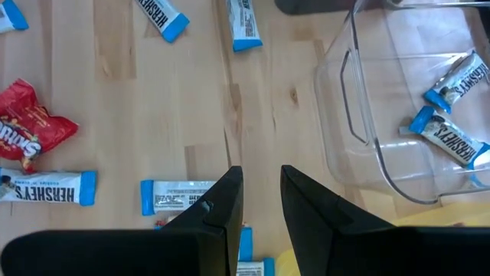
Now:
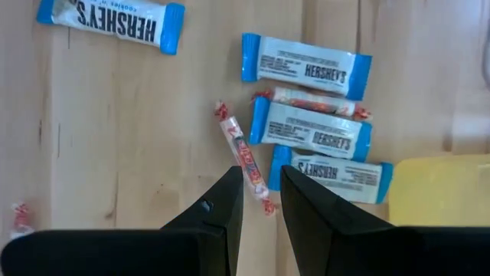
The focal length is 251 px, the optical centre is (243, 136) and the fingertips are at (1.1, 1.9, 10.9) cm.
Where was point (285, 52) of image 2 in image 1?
[172, 190]
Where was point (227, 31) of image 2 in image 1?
[131, 180]
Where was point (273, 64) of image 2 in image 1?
[165, 200]
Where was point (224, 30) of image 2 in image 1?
[129, 180]
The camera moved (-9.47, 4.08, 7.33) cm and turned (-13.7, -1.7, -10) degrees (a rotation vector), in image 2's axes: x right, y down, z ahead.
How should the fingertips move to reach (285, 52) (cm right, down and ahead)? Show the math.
In image 1: (172, 190)
Lens distortion: small
Corrected for the turn = (172, 190) rotated by (13.7, 1.7, 10) degrees = (178, 117)
Disparity in x = 178 − 285 = -107 px
Pixels from centre = 178 − 243 = -65 px
Depth = (focal length × move right − pixels from centre × move ahead) / disparity = (251 × (-9.47) − (-65) × 7.33) / (-107) = (-2376.97 − (-476.45)) / (-107) = -1900.52 / (-107) = 17.8 cm
Right of the camera = (x − centre x) × depth / focal length = (285 − 243) × 17.8 / 251 = 3.0 cm
Down from the camera = (y − centre y) × depth / focal length = (52 − 136) × 17.8 / 251 = -6.0 cm
Offset = (right, down, depth) − fingertips = (3.0, -6.0, 17.8) − (1.1, 1.9, 10.9) = (1.9, -7.9, 6.9) cm
Between the fingers? no
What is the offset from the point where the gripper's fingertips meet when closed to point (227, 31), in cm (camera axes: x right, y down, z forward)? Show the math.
In image 1: (131, 180)
Lens distortion: small
Corrected for the turn = (131, 180) rotated by (13.7, 1.7, 10) degrees = (140, 101)
Disparity in x = 140 − 227 = -87 px
Pixels from centre = 140 − 243 = -103 px
Depth = (focal length × move right − pixels from centre × move ahead) / disparity = (251 × (-9.47) − (-103) × 7.33) / (-87) = (-2376.97 − (-754.99)) / (-87) = -1621.98 / (-87) = 18.6 cm
Right of the camera = (x − centre x) × depth / focal length = (227 − 243) × 18.6 / 251 = -1.2 cm
Down from the camera = (y − centre y) × depth / focal length = (31 − 136) × 18.6 / 251 = -7.8 cm
Offset = (right, down, depth) − fingertips = (-1.2, -7.8, 18.6) − (1.1, 1.9, 10.9) = (-2.3, -9.7, 7.7) cm
Between the fingers? no
